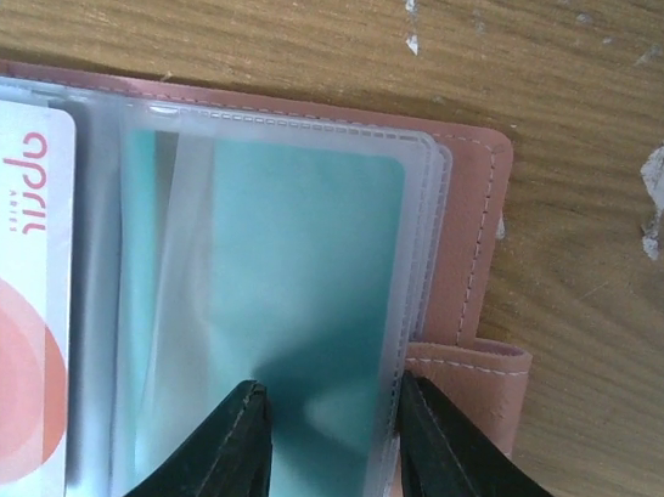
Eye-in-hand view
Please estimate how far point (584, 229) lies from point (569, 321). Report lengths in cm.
1.9
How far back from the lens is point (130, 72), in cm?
9.6
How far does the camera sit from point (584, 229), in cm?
9.2
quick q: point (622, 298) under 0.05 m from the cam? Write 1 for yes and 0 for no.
0
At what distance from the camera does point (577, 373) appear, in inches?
3.8
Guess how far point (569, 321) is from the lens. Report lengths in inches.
3.8
